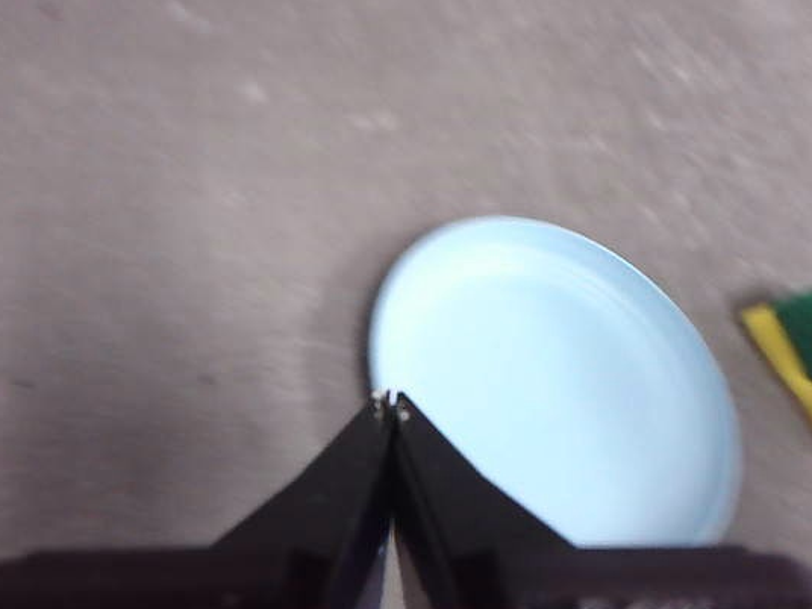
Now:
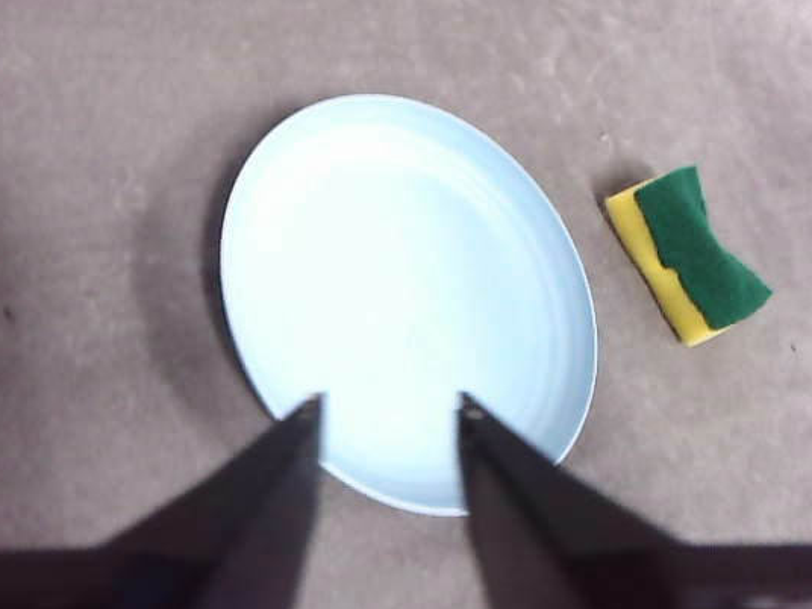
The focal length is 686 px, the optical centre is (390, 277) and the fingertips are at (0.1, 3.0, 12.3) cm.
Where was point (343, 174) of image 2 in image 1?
[480, 285]
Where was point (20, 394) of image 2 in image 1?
[210, 443]
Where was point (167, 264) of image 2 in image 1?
[330, 350]
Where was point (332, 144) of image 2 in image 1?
[472, 259]
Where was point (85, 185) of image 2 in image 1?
[272, 286]
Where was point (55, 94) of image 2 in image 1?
[256, 221]
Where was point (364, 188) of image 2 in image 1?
[499, 297]
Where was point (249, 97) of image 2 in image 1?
[405, 224]
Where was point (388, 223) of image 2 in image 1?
[522, 327]
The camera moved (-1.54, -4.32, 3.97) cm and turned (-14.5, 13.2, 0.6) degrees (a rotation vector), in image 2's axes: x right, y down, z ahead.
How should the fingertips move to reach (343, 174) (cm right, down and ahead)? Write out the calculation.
Same point in image 1: (480, 285)
Lens distortion: small
With the camera's turn undone = (480, 285) rotated by (14.5, -13.2, -0.6) degrees = (320, 107)
Shift in y = 107 - 174 = -67 px
Pixels from centre = 107 - 277 = -170 px
Depth = (focal length * move down - pixels from centre * move ahead) / shift = (686 * (-4.32) - (-170) * 3.97) / (-67) = (-2963.52 - (-674.9)) / (-67) = -2288.62 / (-67) = 34.2 cm
Right of the camera = (x - centre x) * depth / focal length = (343 - 390) * 34.2 / 686 = -2.3 cm
Down from the camera = (y - centre y) * depth / focal length = (174 - 277) * 34.2 / 686 = -5.1 cm
Offset = (right, down, depth) - fingertips = (-2.3, -5.1, 34.2) - (0.1, 3.0, 12.3) = (-2.4, -8.1, 21.9) cm
Between the fingers? no
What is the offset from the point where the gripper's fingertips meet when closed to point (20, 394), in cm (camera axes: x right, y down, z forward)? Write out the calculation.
Same point in image 1: (210, 443)
Lens distortion: small
With the camera's turn undone = (210, 443) rotated by (14.5, -13.2, -0.6) degrees = (36, 275)
Shift in y = 275 - 394 = -119 px
Pixels from centre = 275 - 277 = -2 px
Depth = (focal length * move down - pixels from centre * move ahead) / shift = (686 * (-4.32) - (-2) * 3.97) / (-119) = (-2963.52 - (-7.94)) / (-119) = -2955.58 / (-119) = 24.8 cm
Right of the camera = (x - centre x) * depth / focal length = (20 - 390) * 24.8 / 686 = -13.4 cm
Down from the camera = (y - centre y) * depth / focal length = (394 - 277) * 24.8 / 686 = 4.2 cm
Offset = (right, down, depth) - fingertips = (-13.4, 4.2, 24.8) - (0.1, 3.0, 12.3) = (-13.5, 1.2, 12.5) cm
Between the fingers? no
